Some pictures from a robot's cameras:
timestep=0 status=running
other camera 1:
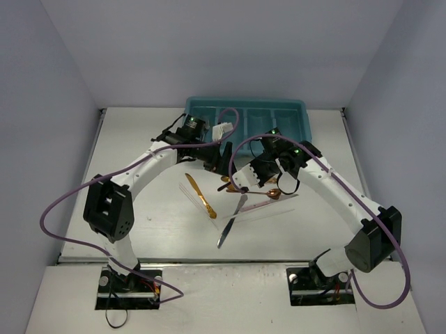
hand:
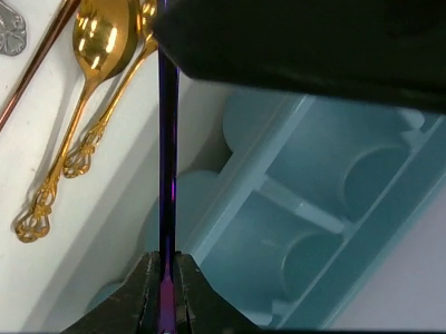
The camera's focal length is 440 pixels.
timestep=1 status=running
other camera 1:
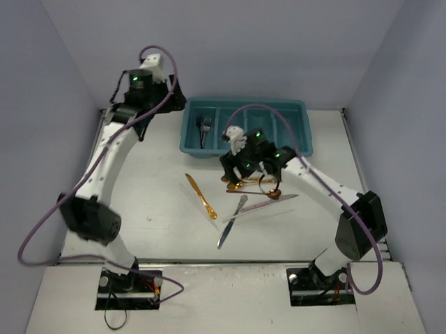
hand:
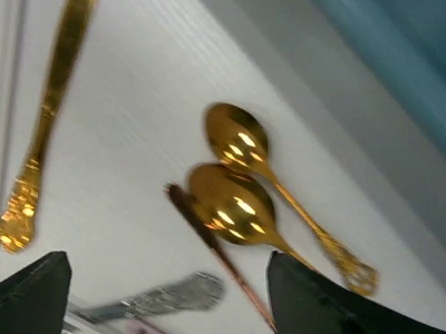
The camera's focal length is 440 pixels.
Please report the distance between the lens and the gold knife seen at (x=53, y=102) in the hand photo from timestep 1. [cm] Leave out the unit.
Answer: 29.2
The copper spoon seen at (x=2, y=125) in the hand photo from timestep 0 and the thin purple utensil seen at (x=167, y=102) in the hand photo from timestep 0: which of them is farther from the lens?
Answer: copper spoon
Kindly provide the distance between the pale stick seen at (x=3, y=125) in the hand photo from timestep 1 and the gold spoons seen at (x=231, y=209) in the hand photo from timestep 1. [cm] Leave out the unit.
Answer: 16.7
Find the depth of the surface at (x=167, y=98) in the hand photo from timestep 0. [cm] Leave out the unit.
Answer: 11.6
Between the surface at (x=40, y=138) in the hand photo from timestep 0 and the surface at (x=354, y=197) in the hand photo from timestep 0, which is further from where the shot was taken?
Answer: surface at (x=354, y=197) in the hand photo from timestep 0
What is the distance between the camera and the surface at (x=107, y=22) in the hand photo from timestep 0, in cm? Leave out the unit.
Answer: 27.0
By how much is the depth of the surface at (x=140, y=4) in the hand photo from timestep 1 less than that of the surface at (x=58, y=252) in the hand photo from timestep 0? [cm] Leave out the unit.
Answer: 4.5
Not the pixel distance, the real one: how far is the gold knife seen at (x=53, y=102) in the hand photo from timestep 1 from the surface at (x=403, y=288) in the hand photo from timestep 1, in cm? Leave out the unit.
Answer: 26.5
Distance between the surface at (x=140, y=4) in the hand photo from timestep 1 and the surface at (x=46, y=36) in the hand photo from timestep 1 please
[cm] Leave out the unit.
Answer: 6.7
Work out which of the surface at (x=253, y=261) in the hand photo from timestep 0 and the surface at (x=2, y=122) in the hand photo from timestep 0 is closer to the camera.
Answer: surface at (x=2, y=122) in the hand photo from timestep 0
